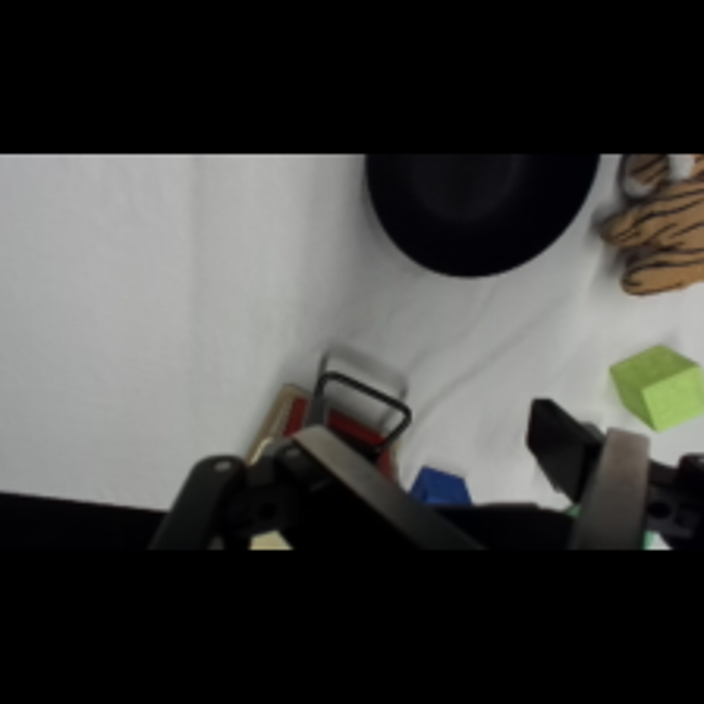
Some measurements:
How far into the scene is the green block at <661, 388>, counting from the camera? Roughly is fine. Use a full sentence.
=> The photo places the green block at <661, 388> at a depth of 38 cm.
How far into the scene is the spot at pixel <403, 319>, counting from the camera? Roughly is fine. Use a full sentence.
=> The photo places the spot at pixel <403, 319> at a depth of 40 cm.
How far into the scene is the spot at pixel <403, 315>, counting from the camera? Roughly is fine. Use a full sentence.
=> The photo places the spot at pixel <403, 315> at a depth of 40 cm.
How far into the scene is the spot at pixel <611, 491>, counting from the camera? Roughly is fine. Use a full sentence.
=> The photo places the spot at pixel <611, 491> at a depth of 8 cm.
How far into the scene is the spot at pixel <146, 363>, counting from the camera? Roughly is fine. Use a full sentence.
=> The photo places the spot at pixel <146, 363> at a depth of 43 cm.
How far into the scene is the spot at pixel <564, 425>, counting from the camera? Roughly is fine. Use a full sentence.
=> The photo places the spot at pixel <564, 425> at a depth of 12 cm.
